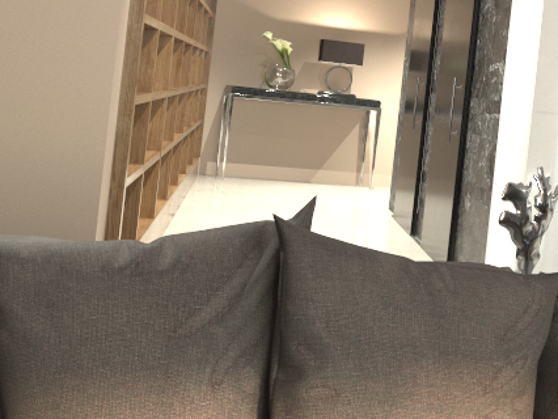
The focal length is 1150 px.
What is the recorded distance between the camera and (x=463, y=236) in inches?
245

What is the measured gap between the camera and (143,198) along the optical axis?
20.8 ft

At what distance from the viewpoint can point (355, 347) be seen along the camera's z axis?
1611mm

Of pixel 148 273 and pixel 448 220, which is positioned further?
pixel 448 220

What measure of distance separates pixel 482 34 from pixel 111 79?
2.62 metres

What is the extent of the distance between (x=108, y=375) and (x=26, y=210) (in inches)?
103

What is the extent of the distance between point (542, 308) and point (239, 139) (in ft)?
31.9

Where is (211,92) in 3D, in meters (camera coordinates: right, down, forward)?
(-0.62, -1.12, 11.33)

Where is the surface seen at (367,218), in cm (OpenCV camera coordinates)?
(66, 7, 886)

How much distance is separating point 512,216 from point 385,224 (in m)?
6.01

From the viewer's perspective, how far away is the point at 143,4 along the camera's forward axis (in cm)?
439

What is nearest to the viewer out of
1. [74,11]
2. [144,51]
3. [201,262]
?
[201,262]

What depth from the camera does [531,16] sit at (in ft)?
16.5

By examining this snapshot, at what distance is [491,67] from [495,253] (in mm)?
1032

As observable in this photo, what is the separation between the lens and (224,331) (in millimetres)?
1667

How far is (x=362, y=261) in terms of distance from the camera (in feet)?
5.46

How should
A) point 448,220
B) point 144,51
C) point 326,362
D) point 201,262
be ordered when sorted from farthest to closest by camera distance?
point 448,220
point 144,51
point 201,262
point 326,362

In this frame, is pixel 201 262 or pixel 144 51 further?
pixel 144 51

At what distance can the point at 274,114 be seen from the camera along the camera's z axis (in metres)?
11.5

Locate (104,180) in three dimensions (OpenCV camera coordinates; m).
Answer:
(-0.58, -0.11, 4.25)

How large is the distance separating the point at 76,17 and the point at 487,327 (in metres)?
2.74

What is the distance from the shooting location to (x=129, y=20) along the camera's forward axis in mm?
4398

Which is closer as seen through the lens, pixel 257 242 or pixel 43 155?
pixel 257 242
